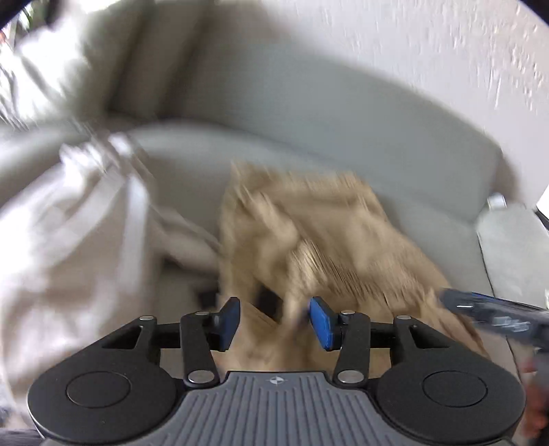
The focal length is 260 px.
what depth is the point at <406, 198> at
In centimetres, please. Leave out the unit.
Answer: 50.8
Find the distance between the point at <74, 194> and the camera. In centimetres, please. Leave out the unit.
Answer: 21.3
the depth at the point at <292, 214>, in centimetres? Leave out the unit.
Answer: 34.1
